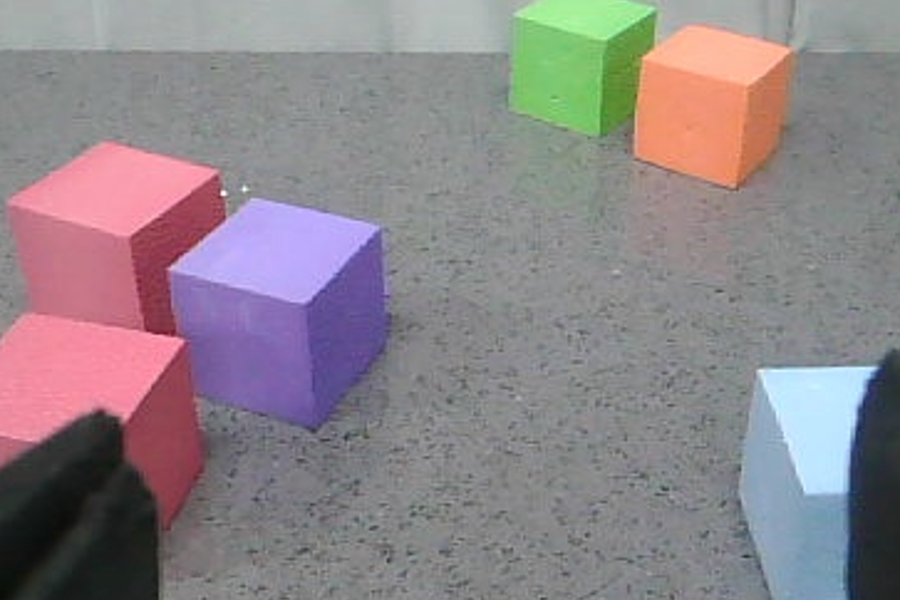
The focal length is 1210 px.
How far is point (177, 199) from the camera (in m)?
0.499
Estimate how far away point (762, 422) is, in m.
0.413
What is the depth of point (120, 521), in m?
0.097
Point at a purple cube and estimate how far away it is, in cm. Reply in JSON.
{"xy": [283, 311], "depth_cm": 44.4}
